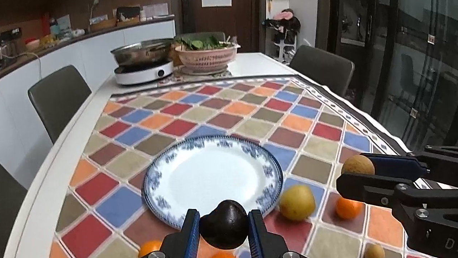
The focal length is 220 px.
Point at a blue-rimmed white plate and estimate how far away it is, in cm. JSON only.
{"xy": [200, 172], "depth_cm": 36.5}
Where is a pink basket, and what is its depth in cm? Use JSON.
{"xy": [203, 62], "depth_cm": 76.2}
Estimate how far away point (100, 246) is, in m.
0.252
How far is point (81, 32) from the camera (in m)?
1.510
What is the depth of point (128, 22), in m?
1.581
